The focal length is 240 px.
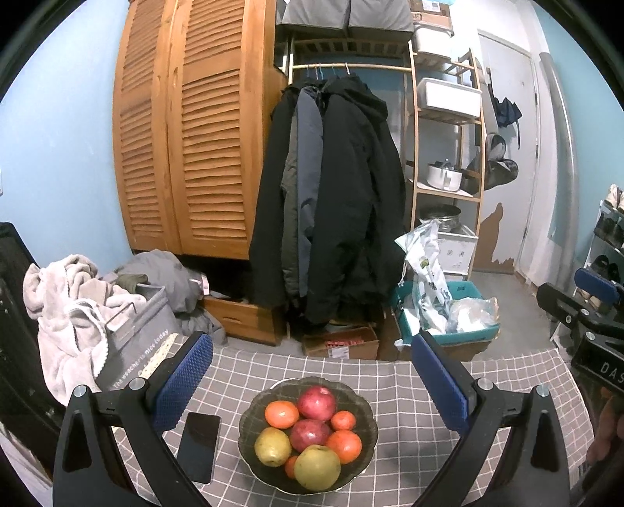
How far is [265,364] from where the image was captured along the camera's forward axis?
501 millimetres

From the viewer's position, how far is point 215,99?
23.43 inches

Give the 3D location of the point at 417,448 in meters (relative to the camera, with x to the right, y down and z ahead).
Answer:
(0.191, 0.332, 0.299)

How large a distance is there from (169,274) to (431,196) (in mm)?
1176

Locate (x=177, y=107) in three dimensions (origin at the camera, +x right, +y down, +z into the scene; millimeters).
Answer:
(-471, -552, 614)

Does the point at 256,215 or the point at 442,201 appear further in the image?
the point at 442,201

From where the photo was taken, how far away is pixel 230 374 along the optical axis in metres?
0.479

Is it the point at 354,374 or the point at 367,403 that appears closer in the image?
the point at 367,403

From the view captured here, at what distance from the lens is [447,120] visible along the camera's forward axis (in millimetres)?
778

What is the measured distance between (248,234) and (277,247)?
15.2cm

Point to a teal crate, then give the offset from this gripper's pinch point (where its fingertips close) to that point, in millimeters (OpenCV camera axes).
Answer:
[449,324], offset (442, 160, 523)

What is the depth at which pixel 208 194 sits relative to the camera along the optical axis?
754mm

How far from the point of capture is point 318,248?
2.090 ft

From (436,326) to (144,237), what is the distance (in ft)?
4.002

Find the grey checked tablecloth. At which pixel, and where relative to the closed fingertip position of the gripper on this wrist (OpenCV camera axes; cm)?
(410, 390), offset (20.9, 23.3, 29.0)

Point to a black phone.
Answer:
(199,447)

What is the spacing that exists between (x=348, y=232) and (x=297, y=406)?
438mm

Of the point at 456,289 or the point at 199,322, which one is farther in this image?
the point at 199,322

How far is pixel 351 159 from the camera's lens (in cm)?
59.6

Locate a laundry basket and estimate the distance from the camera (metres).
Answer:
[133,343], 0.431 metres

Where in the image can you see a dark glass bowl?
(367, 437)

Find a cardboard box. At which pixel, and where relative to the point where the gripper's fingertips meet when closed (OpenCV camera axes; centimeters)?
(339,343), offset (11.6, 28.3, 77.3)

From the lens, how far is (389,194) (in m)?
0.657
